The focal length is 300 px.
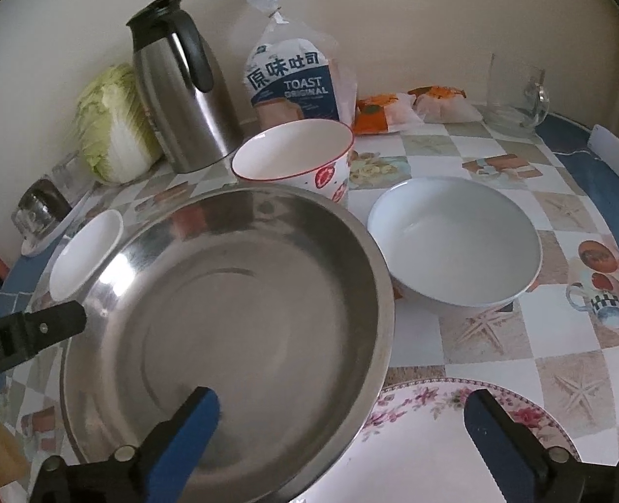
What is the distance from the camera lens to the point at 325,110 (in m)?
0.351

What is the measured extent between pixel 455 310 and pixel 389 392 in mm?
55

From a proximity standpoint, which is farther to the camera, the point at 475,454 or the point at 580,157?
the point at 580,157

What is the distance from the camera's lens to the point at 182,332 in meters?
0.192

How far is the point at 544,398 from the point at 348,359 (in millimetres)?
133

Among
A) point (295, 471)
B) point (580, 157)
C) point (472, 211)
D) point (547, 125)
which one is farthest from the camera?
point (547, 125)

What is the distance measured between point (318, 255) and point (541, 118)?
0.353 meters

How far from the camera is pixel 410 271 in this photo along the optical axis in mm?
195

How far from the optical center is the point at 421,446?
13.0 cm

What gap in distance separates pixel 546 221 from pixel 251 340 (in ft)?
0.926

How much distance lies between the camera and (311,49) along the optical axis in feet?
0.981

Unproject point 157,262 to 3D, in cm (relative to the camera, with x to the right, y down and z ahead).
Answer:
(-13.0, 0.5, 23.5)

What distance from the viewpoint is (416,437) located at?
134mm

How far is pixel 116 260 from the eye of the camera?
217 mm

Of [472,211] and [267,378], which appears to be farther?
[472,211]

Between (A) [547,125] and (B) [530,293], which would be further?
(A) [547,125]

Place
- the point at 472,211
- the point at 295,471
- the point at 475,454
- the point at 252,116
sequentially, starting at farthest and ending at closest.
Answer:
the point at 252,116
the point at 472,211
the point at 475,454
the point at 295,471

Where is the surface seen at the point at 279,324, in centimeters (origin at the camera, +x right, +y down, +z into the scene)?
(-1.9, 4.4, 18.1)

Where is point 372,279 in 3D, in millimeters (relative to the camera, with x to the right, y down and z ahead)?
(32, 14, 151)

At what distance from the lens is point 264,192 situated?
225 millimetres

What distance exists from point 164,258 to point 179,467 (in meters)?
0.198

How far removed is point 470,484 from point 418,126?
41.1cm

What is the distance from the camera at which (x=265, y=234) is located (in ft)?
0.754
